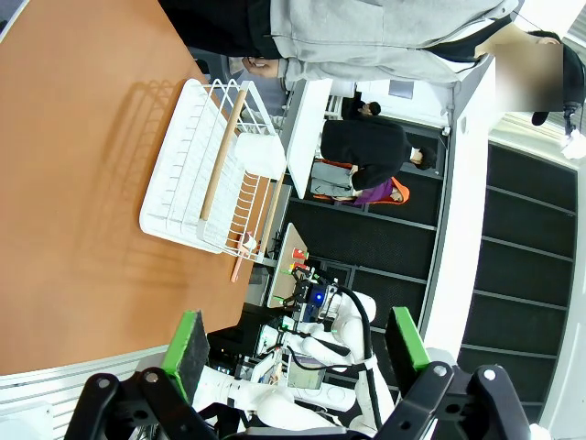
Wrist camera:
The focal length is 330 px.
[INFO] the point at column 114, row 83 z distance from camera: 0.40m.
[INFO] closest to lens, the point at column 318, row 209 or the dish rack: The dish rack.
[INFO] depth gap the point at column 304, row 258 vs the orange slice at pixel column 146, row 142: Not in frame.
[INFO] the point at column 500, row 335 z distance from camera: 3.73m.
